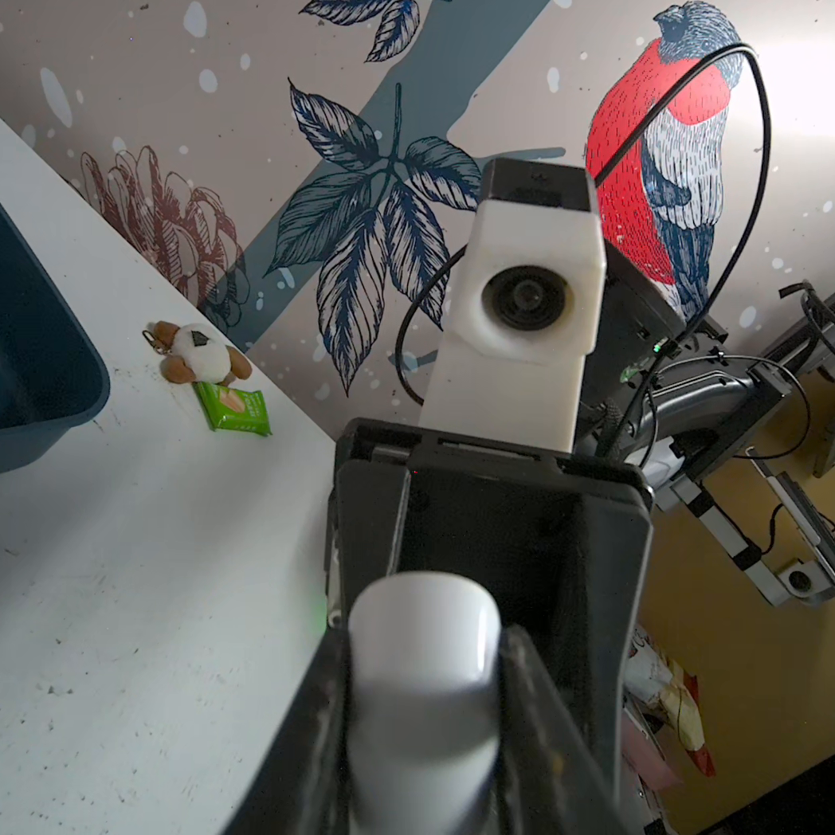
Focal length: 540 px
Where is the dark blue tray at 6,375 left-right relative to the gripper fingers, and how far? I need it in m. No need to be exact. Left: 0.30 m.
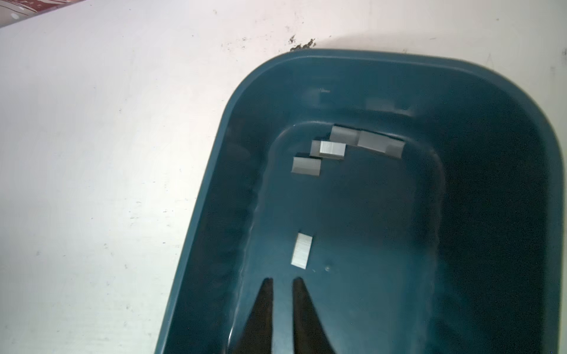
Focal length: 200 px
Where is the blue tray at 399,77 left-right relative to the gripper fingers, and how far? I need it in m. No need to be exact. Right: 0.07 m.
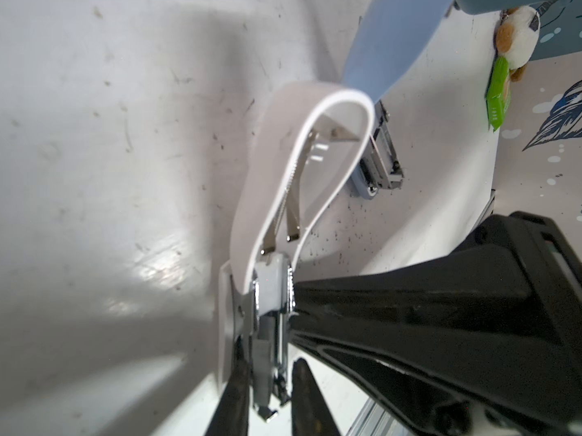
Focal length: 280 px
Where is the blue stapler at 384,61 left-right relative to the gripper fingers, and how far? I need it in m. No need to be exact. Right: 0.03 m.
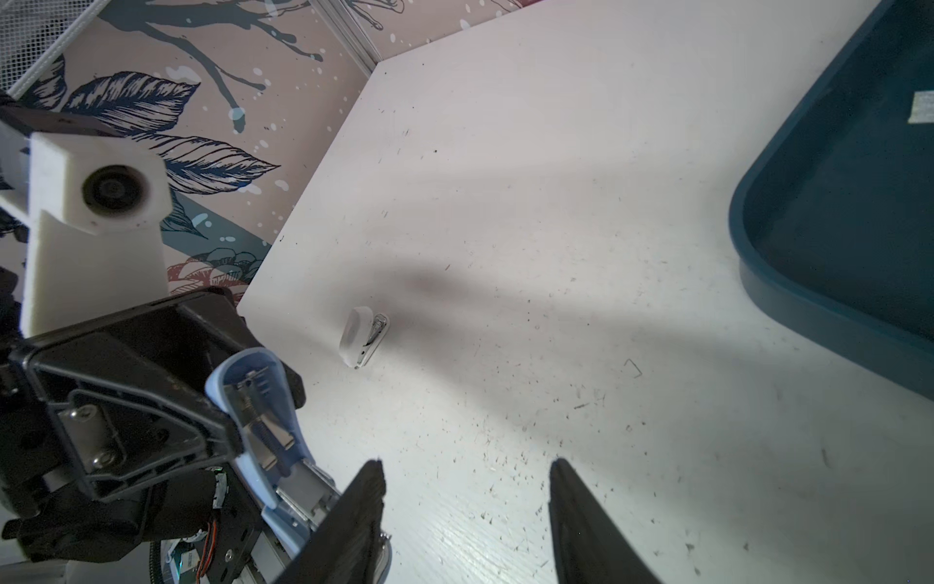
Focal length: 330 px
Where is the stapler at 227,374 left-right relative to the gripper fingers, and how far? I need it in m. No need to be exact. Left: 0.09 m.
